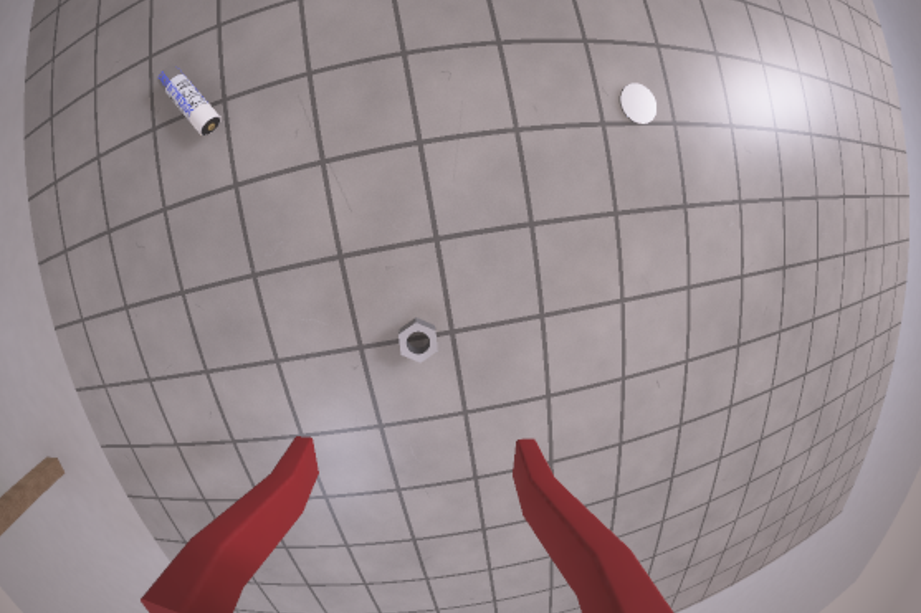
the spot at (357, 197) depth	0.19 metres
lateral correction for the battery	left
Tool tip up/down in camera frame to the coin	up
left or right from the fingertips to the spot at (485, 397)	right
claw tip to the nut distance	0.06 metres
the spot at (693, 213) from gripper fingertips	0.21 metres
